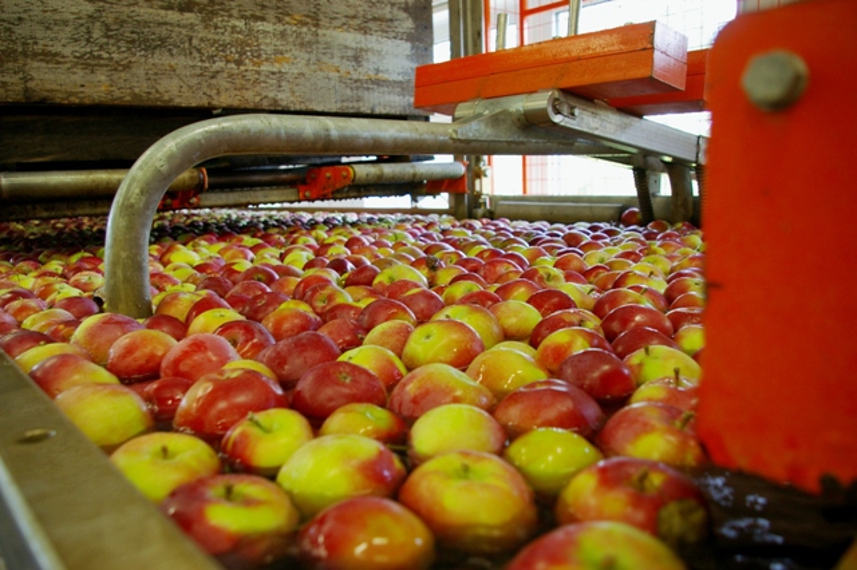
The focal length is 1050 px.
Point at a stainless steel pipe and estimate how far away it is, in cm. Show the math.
Pixel: (285, 139)
Endpoints: (109, 220), (587, 143)
Apparent size = √((587 - 109)² + (220 - 143)²) = 484 px
True size ≈ 46.9 cm
Distance from the camera = focal length · true size / apparent size = 1050 · 46.9 / 484 = 101.7 cm
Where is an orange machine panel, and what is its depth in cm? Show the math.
Pixel: (561, 67)
Endpoints: (417, 86), (684, 54)
Apparent size = √((684 - 417)² + (86 - 54)²) = 269 px
True size ≈ 33.8 cm
Distance from the camera = focal length · true size / apparent size = 1050 · 33.8 / 269 = 131.9 cm
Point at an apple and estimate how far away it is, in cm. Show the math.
Pixel: (638, 499)
Endpoints: (567, 486), (707, 513)
Apparent size = √((707 - 567)² + (513 - 486)²) = 143 px
True size ≈ 6.9 cm
Distance from the camera = focal length · true size / apparent size = 1050 · 6.9 / 143 = 50.7 cm
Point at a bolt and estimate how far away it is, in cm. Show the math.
Pixel: (774, 79)
Endpoints: (745, 92), (806, 67)
Apparent size = √((806 - 745)² + (92 - 67)²) = 66 px
True size ≈ 2.9 cm
Distance from the camera = focal length · true size / apparent size = 1050 · 2.9 / 66 = 46.1 cm
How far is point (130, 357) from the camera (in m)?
0.77
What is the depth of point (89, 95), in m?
1.58
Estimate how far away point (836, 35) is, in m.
0.45
